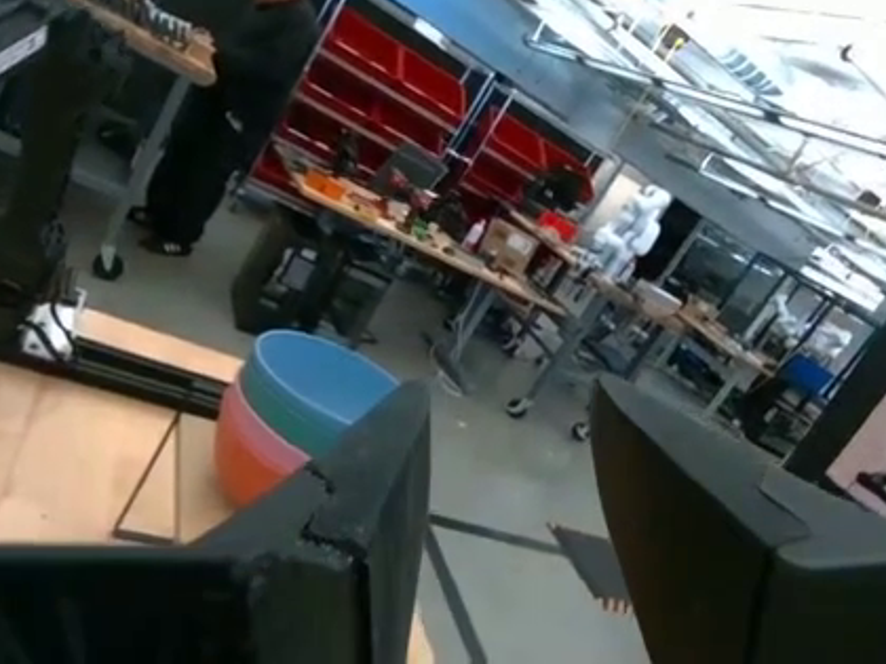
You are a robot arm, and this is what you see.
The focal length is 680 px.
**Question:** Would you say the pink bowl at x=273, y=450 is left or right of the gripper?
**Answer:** Left

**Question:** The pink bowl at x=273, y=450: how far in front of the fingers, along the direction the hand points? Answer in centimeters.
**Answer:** 32.3 centimeters

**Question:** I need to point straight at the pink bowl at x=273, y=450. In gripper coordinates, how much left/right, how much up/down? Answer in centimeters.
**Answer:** 13.2 centimeters left, 22.6 centimeters down

